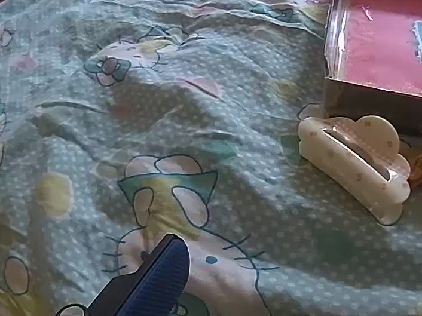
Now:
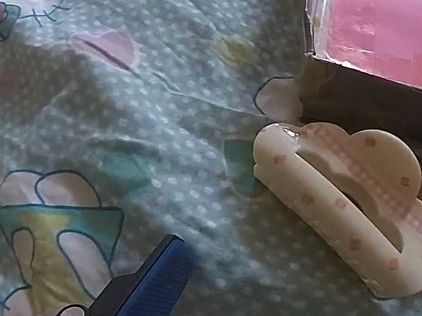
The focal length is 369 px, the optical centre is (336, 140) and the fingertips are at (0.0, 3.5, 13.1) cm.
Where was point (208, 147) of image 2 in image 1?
[270, 139]
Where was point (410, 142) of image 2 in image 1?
[396, 125]
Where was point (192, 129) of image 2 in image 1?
[259, 130]
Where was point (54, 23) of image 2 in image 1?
[157, 72]
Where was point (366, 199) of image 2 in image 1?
[366, 156]
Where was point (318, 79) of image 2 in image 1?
[335, 93]
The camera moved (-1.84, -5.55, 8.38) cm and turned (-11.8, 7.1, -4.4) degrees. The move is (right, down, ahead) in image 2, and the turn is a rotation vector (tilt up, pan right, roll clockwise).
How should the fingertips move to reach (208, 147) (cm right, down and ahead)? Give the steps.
In image 1: (270, 139)
Lens distortion: small
With the camera's turn undone = (270, 139) rotated by (11.8, -7.1, 4.4) degrees = (222, 53)
Parallax in y = 53 − 147 = -94 px
Pixels from centre = 53 − 140 = -87 px
Depth = (focal length × move down − pixels from centre × move ahead) / parallax = (369 × (-5.55) − (-87) × 8.38) / (-94) = (-2047.95 − (-729.06)) / (-94) = -1318.89 / (-94) = 14.0 cm
Right of the camera ≈ -5.1 cm
Down from the camera ≈ 0.3 cm
From the fingertips = (right, down, depth) − fingertips = (-5.1, 0.3, 14.0) − (0.0, 3.5, 13.1) = (-5.1, -3.2, 0.9) cm
Between the fingers? no
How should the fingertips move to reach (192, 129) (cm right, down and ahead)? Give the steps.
In image 1: (259, 130)
Lens distortion: small
With the camera's turn undone = (259, 130) rotated by (11.8, -7.1, 4.4) degrees = (211, 42)
Parallax in y = 42 − 129 = -87 px
Pixels from centre = 42 − 140 = -98 px
Depth = (focal length × move down − pixels from centre × move ahead) / parallax = (369 × (-5.55) − (-98) × 8.38) / (-87) = (-2047.95 − (-821.24)) / (-87) = -1226.71 / (-87) = 14.1 cm
Right of the camera ≈ -5.8 cm
Down from the camera ≈ -0.4 cm
From the fingertips = (right, down, depth) − fingertips = (-5.8, -0.4, 14.1) − (0.0, 3.5, 13.1) = (-5.8, -3.9, 1.0) cm
Between the fingers? no
